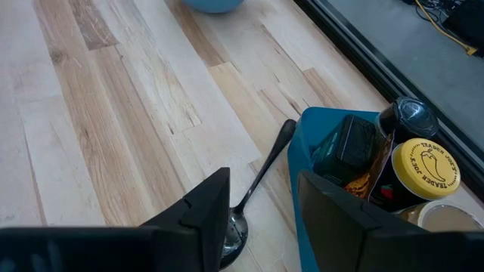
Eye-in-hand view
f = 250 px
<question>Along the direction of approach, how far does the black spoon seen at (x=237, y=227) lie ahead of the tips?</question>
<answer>0.093 m.</answer>
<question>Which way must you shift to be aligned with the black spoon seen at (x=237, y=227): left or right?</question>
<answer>For the black spoon seen at (x=237, y=227), it's left.</answer>
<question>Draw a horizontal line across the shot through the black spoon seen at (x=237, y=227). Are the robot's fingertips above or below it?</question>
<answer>The robot's fingertips appear above the black spoon seen at (x=237, y=227) in the shot.</answer>
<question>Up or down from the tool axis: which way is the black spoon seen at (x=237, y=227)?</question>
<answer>You'd move down.</answer>
